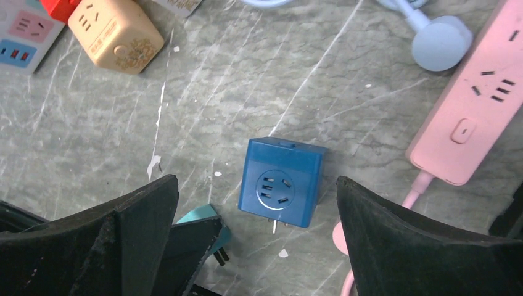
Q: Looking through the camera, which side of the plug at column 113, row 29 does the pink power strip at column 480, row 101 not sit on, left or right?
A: Left.
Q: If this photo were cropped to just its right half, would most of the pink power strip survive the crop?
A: Yes.
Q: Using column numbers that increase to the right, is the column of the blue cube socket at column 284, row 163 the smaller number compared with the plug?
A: No.
